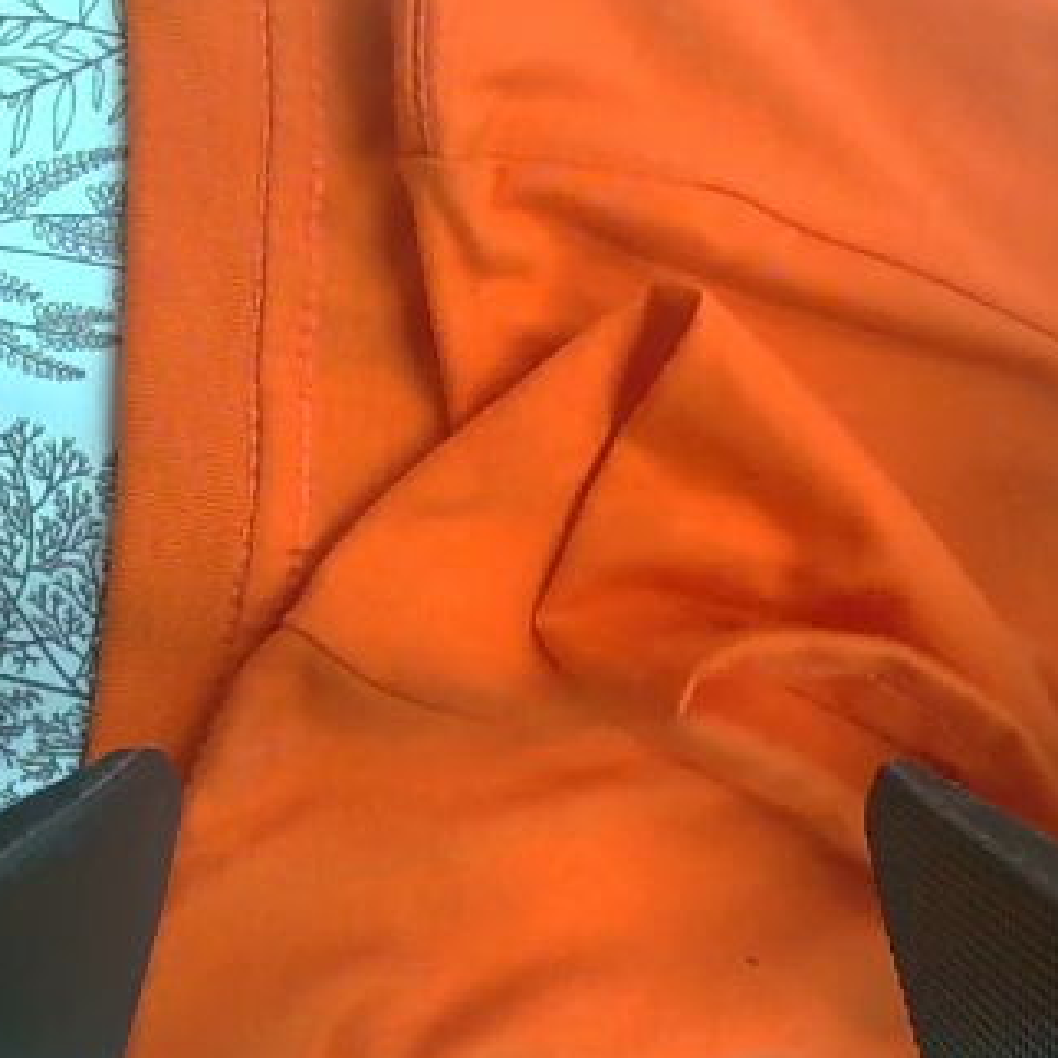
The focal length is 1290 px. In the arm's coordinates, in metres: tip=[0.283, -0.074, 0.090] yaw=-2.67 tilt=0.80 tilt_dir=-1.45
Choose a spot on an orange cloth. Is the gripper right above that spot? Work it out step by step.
Orange cloth: pixel (734, 349)
Where the gripper would land: (392, 700)
Offset right in the image ≈ 0.055 m
Offset up in the image ≈ 0.055 m
Image right, in the arm's axes = (cos(yaw), sin(yaw)) = (cos(-2.67), sin(-2.67)) = (-0.891, -0.454)
Image up, in the arm's axes = (-sin(yaw), cos(yaw)) = (0.454, -0.891)
Move = offset right · image right + offset up · image up = 0.055 · (-0.891, -0.454) + 0.055 · (0.454, -0.891) = (-0.024, -0.074) m
Goal = tip + move = (0.283, -0.074) + (-0.024, -0.074) = (0.259, -0.148) m
Length of the move = √((-0.024)² + (-0.074)²) = 0.078 m
Lined up (within 0.02 m)? 0.078 ≥ 0.02, so no
